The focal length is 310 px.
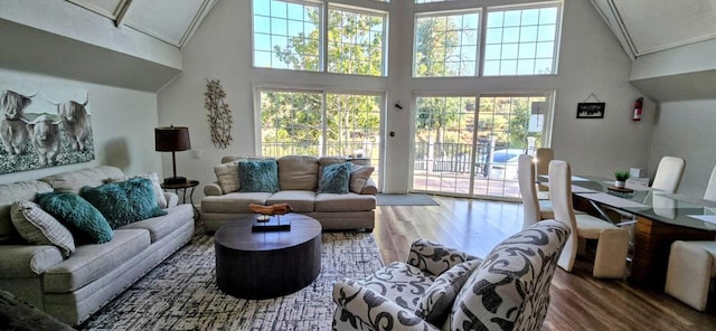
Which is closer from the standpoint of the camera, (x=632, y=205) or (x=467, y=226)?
(x=632, y=205)

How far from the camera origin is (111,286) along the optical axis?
223 cm

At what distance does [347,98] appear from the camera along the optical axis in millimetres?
5488

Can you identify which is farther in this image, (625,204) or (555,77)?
(555,77)

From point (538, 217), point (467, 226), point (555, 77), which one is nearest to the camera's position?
point (538, 217)

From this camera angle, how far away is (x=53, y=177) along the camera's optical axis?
8.81 ft

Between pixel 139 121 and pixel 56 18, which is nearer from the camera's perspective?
pixel 56 18

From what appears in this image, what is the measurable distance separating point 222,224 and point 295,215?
1083 mm

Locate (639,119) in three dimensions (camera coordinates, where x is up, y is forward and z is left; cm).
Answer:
(73, 489, -439)

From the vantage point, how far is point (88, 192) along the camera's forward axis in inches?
105

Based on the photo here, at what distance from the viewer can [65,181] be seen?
268 cm

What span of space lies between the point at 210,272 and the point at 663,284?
12.7 feet

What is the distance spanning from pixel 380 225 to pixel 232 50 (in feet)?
11.1

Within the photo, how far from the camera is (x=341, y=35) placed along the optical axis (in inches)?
209

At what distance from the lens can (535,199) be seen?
3096mm

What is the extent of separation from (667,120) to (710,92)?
0.75m

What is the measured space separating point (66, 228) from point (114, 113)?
206 centimetres

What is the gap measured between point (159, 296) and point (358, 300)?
73.0 inches

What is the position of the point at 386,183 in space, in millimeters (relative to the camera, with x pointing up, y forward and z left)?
(-343, 5820, -531)

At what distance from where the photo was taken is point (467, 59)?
5438 mm

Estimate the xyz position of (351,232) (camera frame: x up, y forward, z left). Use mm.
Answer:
(-824, 3873, 76)

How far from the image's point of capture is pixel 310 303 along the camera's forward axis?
234 centimetres

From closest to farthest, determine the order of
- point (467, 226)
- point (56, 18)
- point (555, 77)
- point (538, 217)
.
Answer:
point (56, 18)
point (538, 217)
point (467, 226)
point (555, 77)
